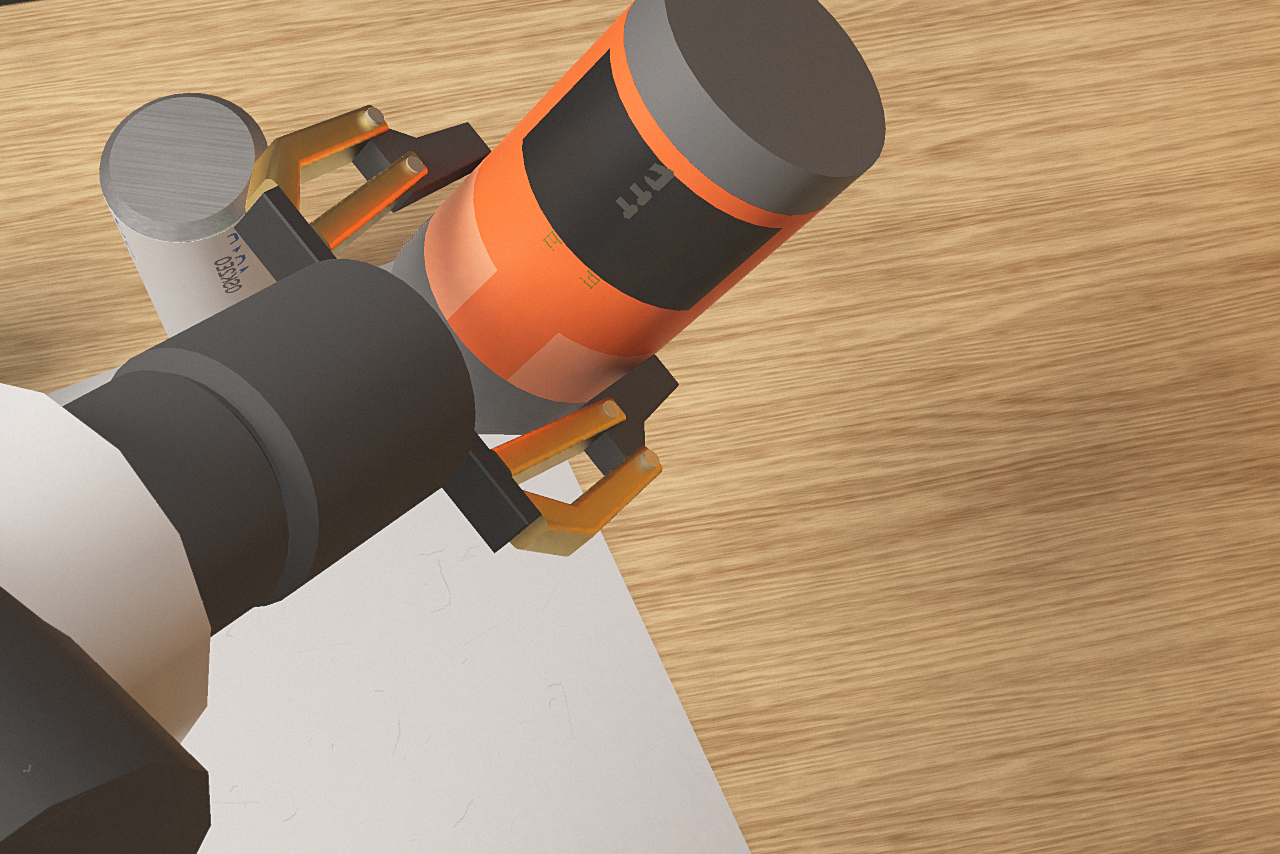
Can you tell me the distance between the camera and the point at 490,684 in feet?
2.373

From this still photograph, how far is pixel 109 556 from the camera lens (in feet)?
1.147

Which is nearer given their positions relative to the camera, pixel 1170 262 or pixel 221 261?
pixel 221 261

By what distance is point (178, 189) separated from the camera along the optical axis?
64.5cm

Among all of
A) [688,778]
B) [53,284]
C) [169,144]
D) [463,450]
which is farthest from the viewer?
[53,284]

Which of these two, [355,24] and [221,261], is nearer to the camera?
[221,261]

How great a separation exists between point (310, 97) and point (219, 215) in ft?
0.602

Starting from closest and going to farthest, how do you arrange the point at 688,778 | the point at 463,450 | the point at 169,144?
1. the point at 463,450
2. the point at 169,144
3. the point at 688,778

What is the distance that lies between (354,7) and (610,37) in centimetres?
38.3

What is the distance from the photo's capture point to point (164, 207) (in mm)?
643

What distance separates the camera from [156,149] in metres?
0.651

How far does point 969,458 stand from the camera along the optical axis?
75.9 cm

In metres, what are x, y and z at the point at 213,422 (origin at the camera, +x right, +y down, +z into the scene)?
(-0.080, -0.001, 0.394)

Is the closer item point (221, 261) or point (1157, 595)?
point (221, 261)

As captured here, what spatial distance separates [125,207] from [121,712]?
0.350m

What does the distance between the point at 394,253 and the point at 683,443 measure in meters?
0.133

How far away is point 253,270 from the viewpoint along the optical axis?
67.6 centimetres

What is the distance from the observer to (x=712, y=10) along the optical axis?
46.5 centimetres

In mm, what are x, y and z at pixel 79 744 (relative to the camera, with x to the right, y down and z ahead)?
(-81, 46, 303)

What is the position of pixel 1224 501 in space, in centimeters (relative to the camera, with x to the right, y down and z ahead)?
(21.0, 2.7, 75.3)

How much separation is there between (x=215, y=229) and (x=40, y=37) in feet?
0.751

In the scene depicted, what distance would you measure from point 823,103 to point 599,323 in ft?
0.242

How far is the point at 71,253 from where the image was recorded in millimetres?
788
